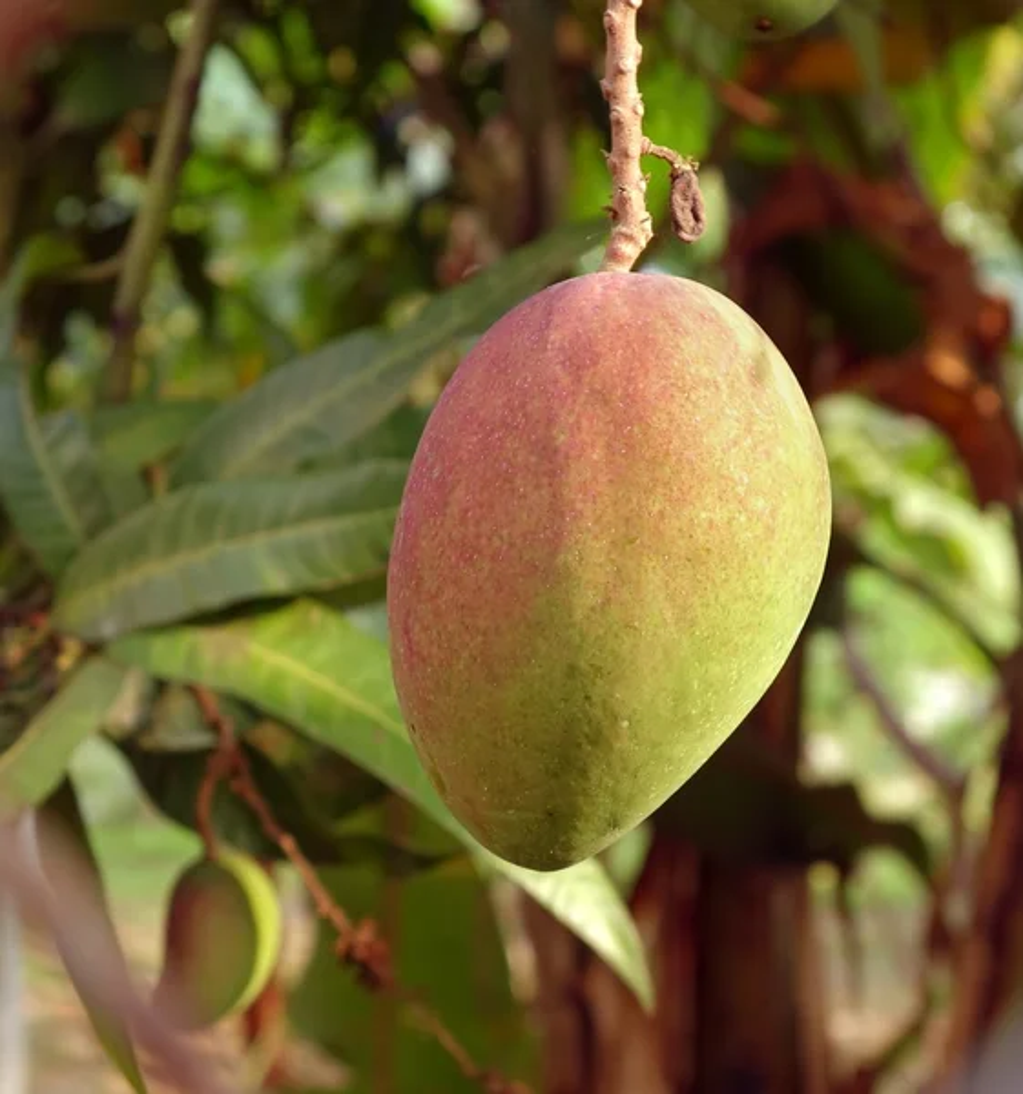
If I drew a straight line from the shaded leaf @ (374,737) to the point at (307,511), how long would it be? Roughly is fine.
Answer:
approx. 56 millimeters
What depth does the camera see the point at (630,199) at? Roughly is fine.
Answer:
approx. 381 millimeters
200 millimeters — is the shaded leaf @ (374,737) closer than that to the camera? Reply YES or NO.
Answer:
NO
How far is the point at (166,584) from the point at (11,675)? Roughly is fine.
Answer:
approx. 49 millimeters
